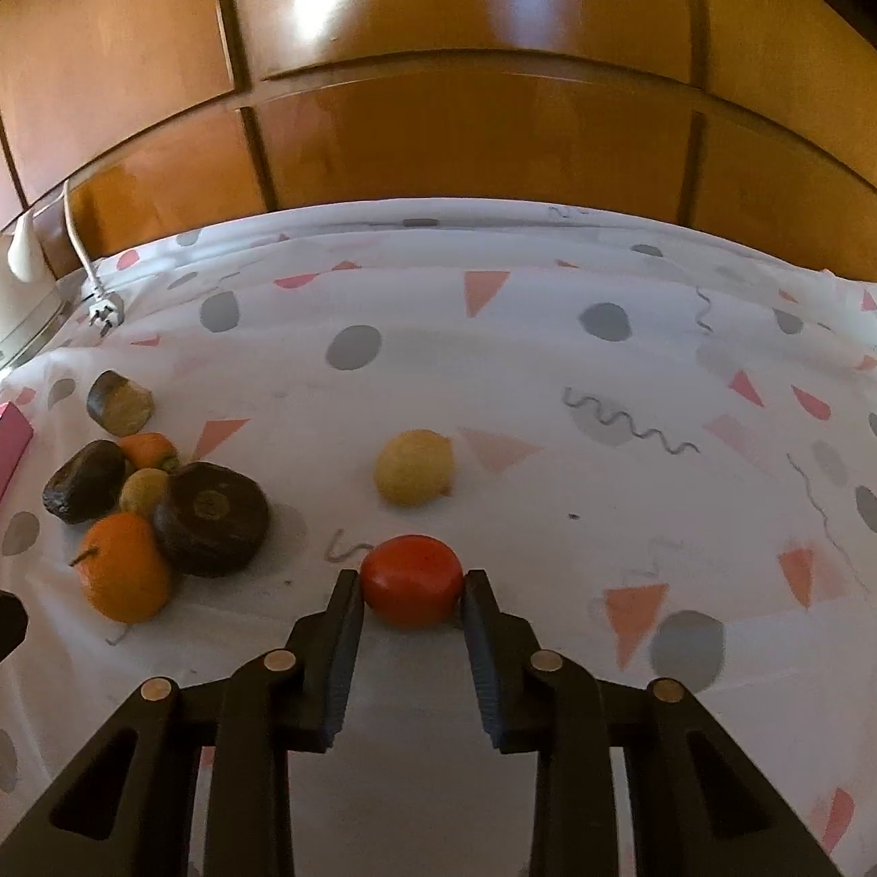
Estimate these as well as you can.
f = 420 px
Operator: Would the claim 'the pale yellow fruit at column 144, row 488 sits to the left of the small red tomato at column 411, row 577 from the camera's view' be accurate?
Robot: yes
Operator: To put a marker next to the pale yellow fruit at column 144, row 488 on the side farthest from the small yellow ball-shaped fruit at column 414, row 467, should it go on the left or right of the pale yellow fruit at column 144, row 488 in the photo?
Robot: left
Operator: Turned upside down by a half turn, would the image show the cloth at column 707, row 485 in its right half?
Robot: no
